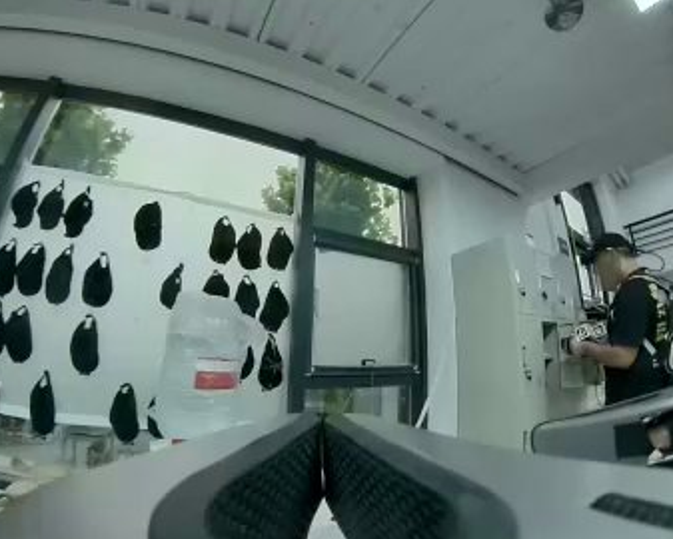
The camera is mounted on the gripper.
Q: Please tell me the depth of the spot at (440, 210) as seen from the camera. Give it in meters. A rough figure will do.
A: 2.13 meters
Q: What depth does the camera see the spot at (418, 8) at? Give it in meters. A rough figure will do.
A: 1.30 meters
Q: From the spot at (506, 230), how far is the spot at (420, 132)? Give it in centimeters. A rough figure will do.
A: 120 centimeters
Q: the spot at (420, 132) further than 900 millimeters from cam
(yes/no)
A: yes
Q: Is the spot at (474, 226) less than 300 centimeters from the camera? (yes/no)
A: yes
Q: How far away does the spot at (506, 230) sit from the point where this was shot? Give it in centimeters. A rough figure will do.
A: 250 centimeters
